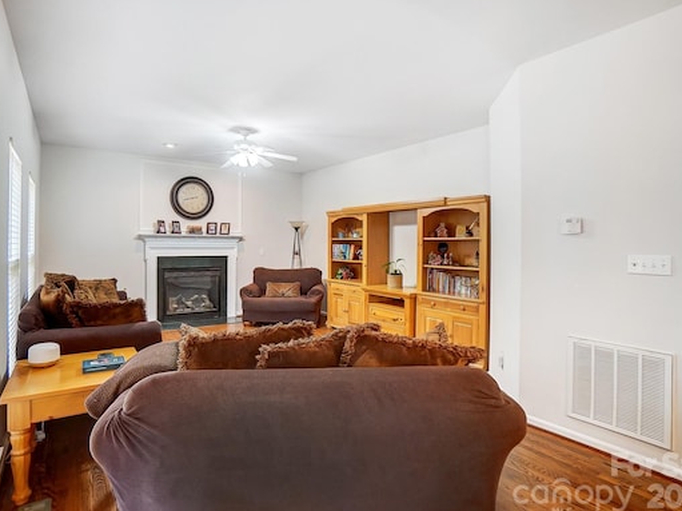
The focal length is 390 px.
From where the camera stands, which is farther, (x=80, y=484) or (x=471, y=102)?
(x=471, y=102)

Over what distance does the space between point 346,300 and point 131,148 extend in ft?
12.1

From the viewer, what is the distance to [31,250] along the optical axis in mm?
4085

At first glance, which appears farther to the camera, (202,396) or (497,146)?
(497,146)

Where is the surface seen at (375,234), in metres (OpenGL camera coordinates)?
(0.47, 0.30, -5.53)

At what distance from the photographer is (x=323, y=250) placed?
678 cm

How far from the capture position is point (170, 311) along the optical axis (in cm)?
598

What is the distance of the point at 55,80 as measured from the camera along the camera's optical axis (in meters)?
3.00

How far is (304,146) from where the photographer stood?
5219mm

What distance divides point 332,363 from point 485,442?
0.58 m

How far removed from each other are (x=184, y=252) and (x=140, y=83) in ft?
10.9

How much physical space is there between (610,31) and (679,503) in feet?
8.73

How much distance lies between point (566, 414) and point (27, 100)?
15.8ft

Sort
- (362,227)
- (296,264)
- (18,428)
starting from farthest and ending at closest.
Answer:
(296,264), (362,227), (18,428)

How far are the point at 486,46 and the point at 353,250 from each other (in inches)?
144

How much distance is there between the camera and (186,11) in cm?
217

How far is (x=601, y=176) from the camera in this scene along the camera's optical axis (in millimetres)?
2555

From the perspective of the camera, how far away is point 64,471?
83.8 inches

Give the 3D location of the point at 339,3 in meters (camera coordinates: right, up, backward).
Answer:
(-0.01, 1.38, -2.14)

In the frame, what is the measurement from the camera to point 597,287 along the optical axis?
8.48ft

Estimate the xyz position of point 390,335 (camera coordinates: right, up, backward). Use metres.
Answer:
(0.19, -0.32, -1.60)

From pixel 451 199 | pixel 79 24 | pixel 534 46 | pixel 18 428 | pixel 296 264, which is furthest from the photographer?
pixel 296 264

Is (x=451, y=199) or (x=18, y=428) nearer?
(x=18, y=428)
